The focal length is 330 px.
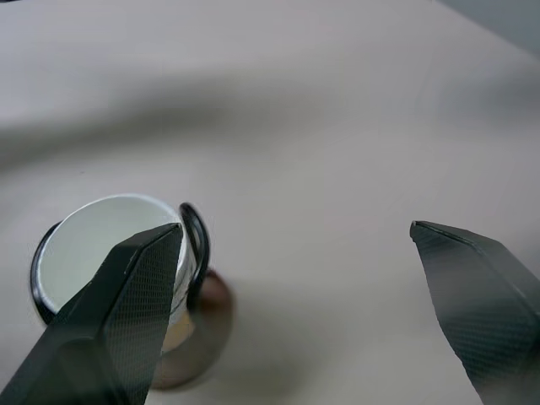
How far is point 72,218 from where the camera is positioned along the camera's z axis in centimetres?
14.9

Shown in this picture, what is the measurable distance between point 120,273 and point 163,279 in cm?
1.9

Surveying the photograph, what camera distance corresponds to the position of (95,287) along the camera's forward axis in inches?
2.57

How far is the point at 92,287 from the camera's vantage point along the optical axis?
2.57 inches

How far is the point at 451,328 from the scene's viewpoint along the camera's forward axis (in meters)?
0.080

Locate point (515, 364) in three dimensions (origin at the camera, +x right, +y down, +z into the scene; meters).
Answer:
(0.048, 0.031, 0.062)

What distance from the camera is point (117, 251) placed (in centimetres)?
7.5

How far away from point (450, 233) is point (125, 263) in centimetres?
7.8

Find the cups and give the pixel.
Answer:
[93, 254]

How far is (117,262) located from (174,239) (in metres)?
0.027

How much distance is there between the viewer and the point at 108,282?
66 mm

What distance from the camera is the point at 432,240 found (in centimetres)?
9.1

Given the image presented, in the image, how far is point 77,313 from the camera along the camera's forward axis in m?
0.060

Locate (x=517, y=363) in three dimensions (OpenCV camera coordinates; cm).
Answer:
(4.8, 3.0, 6.2)
